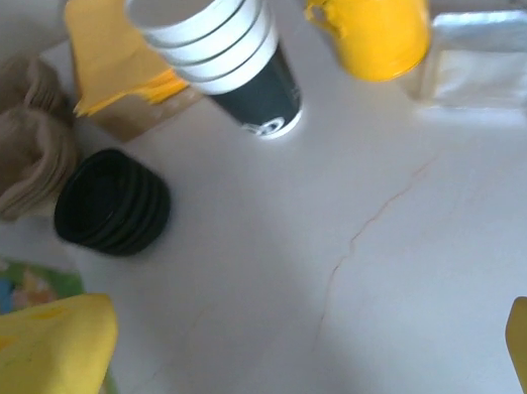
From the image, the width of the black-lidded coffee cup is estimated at 0.099 m.
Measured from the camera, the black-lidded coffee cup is 0.346 m away.
